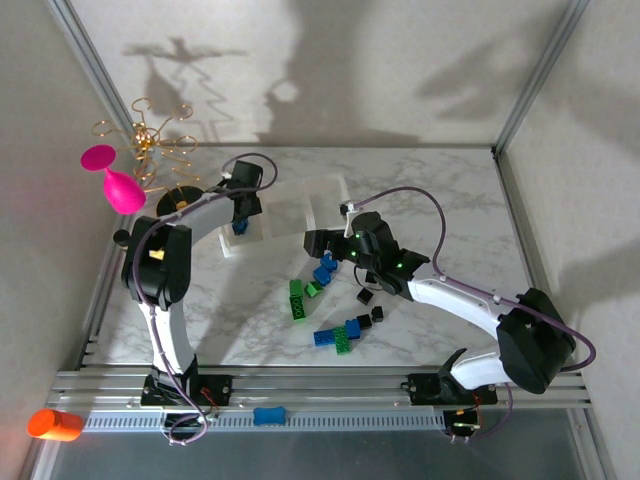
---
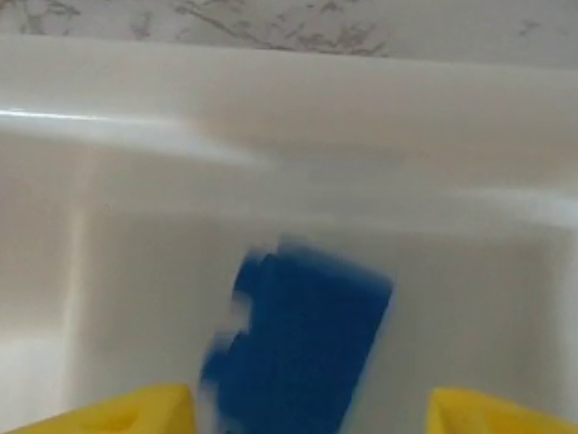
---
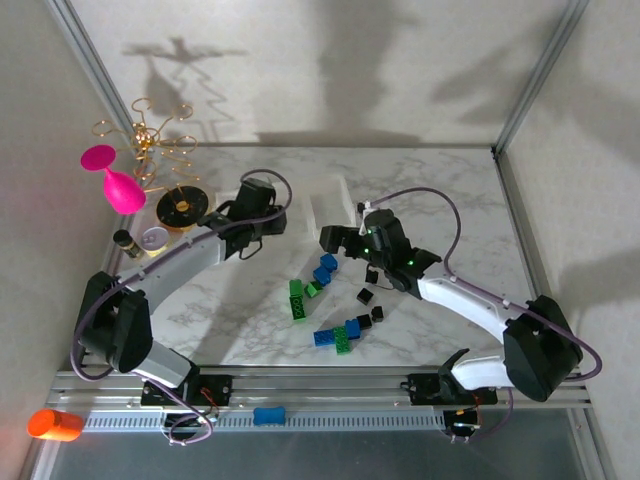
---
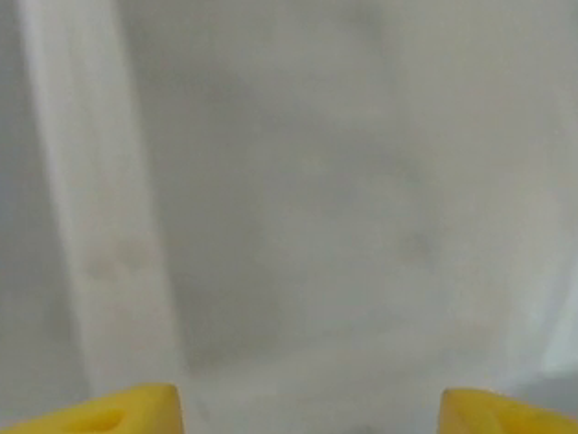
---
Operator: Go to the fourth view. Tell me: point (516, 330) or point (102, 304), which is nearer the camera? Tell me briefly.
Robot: That's point (102, 304).
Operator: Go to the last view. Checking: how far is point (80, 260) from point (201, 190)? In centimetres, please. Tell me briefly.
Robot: Somewhere around 9.0 centimeters.
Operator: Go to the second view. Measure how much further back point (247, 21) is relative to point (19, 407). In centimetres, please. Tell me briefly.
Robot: 3.3 centimeters farther.
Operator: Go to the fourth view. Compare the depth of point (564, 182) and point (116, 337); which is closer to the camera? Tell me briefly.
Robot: Closer: point (116, 337)
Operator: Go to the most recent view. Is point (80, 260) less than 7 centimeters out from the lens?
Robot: no
